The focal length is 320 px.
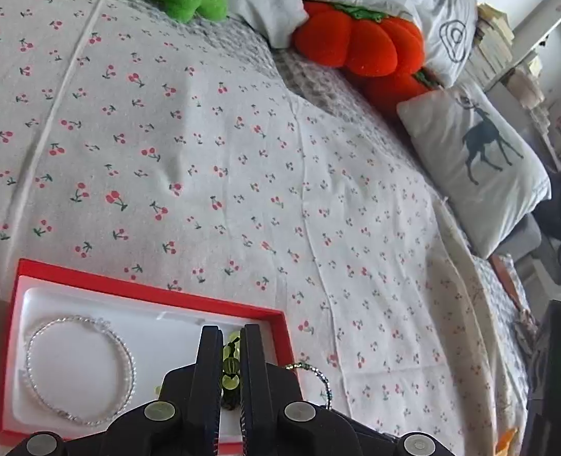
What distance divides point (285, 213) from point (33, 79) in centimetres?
30.5

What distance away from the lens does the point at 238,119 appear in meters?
0.428

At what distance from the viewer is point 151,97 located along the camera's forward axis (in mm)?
354

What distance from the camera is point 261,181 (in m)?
0.430

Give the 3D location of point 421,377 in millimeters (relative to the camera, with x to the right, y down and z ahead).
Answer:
(179, 183, 424)

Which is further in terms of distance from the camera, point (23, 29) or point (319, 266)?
point (319, 266)

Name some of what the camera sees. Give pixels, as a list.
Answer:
- clear bead bracelet [81,370]

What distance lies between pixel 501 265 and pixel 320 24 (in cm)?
67.8

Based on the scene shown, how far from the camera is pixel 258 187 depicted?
42.3 centimetres

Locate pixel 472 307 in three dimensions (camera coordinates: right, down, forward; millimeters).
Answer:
(297, 119, 523)

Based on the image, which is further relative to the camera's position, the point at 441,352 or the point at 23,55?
the point at 441,352

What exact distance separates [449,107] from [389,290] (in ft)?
1.812

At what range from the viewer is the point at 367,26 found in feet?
2.447

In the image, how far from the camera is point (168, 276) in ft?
0.931

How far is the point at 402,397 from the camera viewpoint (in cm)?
38.4

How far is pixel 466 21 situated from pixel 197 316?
1.232 meters

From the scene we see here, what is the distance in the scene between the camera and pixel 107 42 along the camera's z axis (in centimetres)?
33.6

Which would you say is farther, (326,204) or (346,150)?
(346,150)
